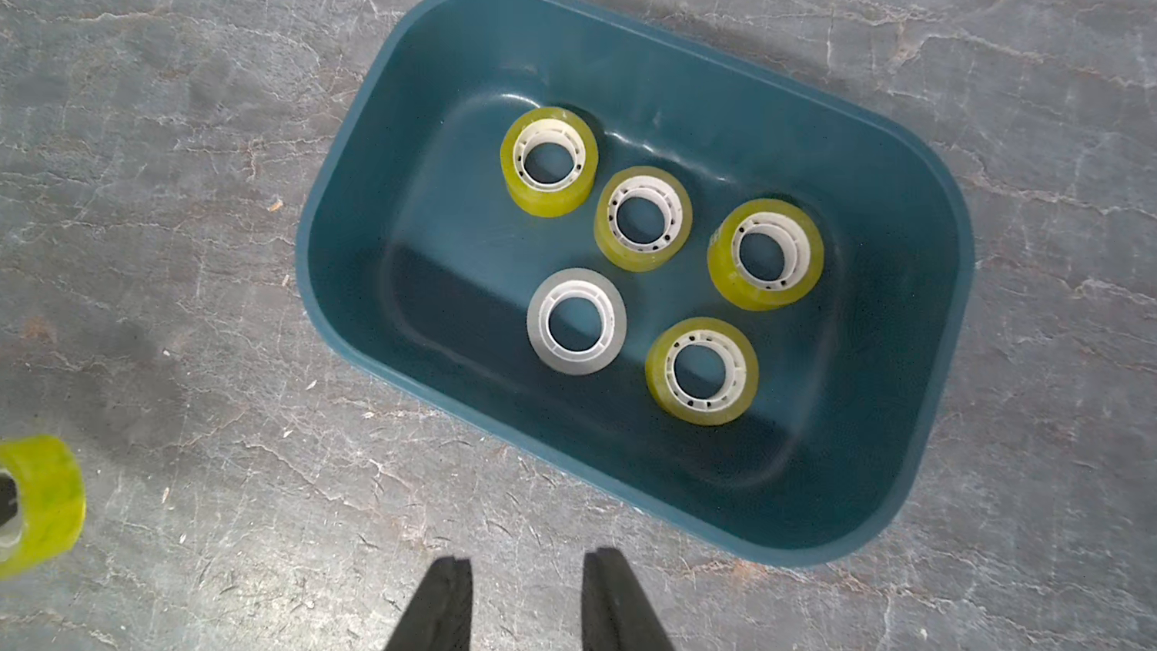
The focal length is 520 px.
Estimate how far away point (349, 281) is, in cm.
23.8
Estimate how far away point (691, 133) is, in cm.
26.1
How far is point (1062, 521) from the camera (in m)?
0.236
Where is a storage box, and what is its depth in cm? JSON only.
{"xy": [343, 198], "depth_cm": 22.4}
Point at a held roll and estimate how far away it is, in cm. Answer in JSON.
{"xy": [47, 494], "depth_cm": 20.6}
